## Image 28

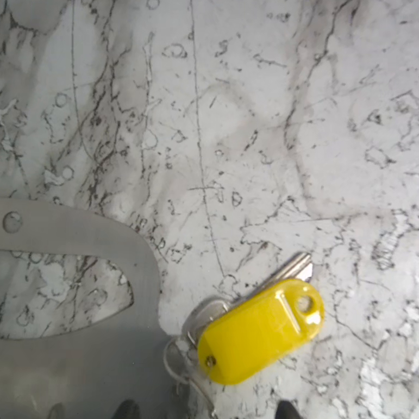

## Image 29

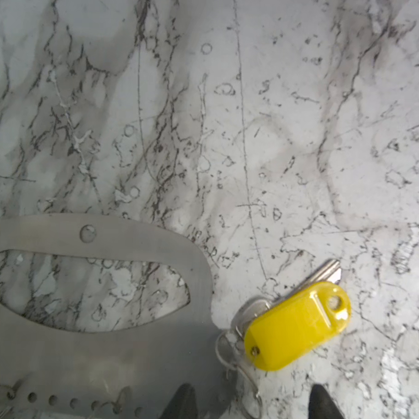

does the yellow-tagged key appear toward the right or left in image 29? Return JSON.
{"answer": "right"}
